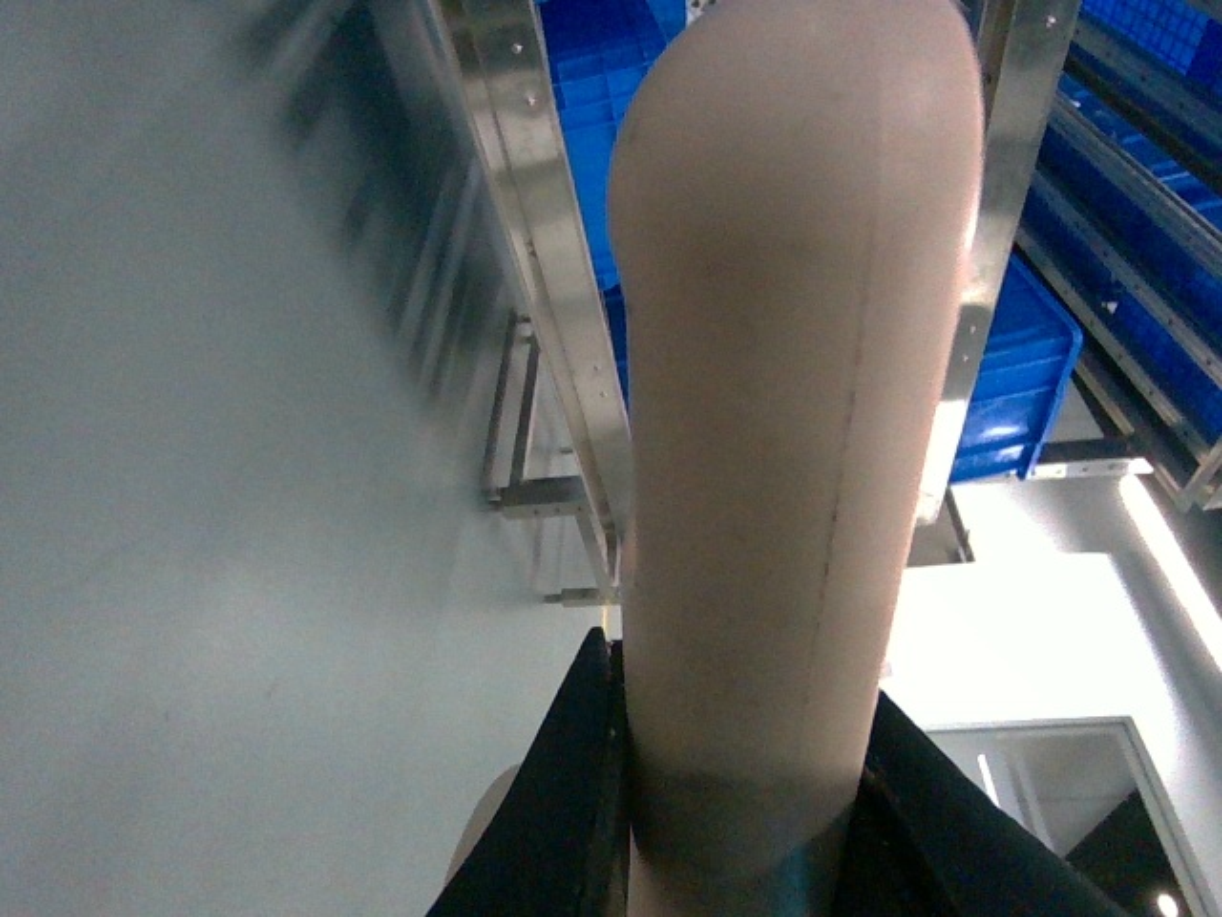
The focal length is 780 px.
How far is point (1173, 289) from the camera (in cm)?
137.1
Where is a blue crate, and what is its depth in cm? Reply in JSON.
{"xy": [1033, 348], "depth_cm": 111.9}
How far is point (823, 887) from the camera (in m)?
0.075
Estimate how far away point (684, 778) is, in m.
0.072
